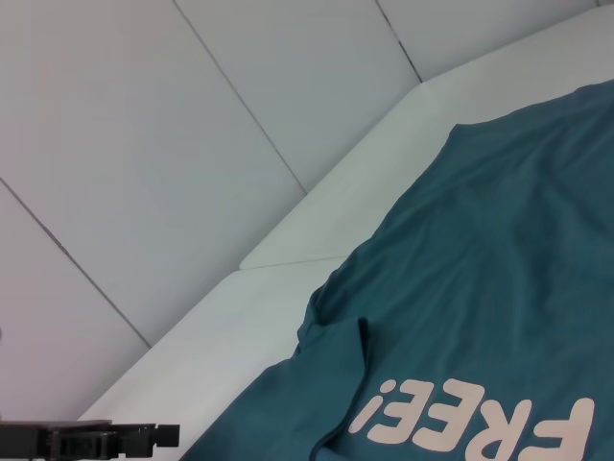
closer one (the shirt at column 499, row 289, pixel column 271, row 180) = shirt at column 499, row 289
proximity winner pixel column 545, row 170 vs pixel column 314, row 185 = pixel column 545, row 170
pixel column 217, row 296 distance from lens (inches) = 34.6
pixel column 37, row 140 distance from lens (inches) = 31.9
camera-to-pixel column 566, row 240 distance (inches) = 17.8
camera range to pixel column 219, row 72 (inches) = 38.0
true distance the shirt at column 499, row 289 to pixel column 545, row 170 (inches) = 6.6
